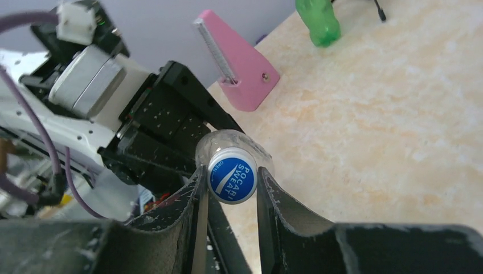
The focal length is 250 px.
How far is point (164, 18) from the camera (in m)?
0.652
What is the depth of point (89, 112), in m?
0.157
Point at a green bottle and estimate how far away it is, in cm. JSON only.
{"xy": [326, 31], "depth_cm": 49.4}
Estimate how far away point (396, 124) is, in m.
0.323
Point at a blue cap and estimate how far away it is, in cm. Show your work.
Position in the image: (232, 166)
Opposite edges: (232, 147), (232, 204)
Apparent size = 204 - 147 = 57 px
True size ≈ 3.1 cm
Distance from the camera = focal length × true size / apparent size = 250 × 3.1 / 57 = 13.6 cm
